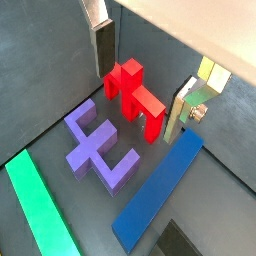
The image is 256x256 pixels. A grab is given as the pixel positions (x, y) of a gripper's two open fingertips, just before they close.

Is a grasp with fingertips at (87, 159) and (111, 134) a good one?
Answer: No

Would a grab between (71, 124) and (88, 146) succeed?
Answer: No

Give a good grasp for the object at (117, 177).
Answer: [[63, 176], [109, 159]]

